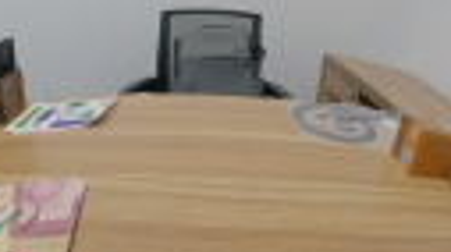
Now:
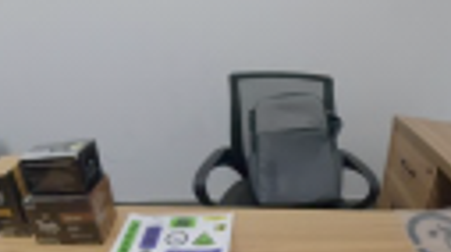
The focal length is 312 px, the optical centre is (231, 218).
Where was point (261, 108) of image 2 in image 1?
[186, 37]
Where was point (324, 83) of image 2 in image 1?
[253, 19]
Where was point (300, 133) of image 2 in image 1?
[221, 59]
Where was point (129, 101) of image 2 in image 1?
[73, 42]
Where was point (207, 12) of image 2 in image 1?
out of view
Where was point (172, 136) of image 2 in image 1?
[110, 75]
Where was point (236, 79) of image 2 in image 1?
[168, 15]
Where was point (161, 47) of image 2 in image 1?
out of view
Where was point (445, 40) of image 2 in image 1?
out of view
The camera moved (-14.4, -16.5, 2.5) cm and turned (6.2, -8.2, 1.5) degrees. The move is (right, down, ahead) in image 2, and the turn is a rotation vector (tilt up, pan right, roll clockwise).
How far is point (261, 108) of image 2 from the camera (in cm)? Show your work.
In image 1: (186, 37)
Lens distortion: too large to triangulate
Depth ≈ 109.1 cm
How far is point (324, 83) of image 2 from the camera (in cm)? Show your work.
In image 1: (253, 19)
Lens distortion: too large to triangulate
Depth ≈ 113.9 cm
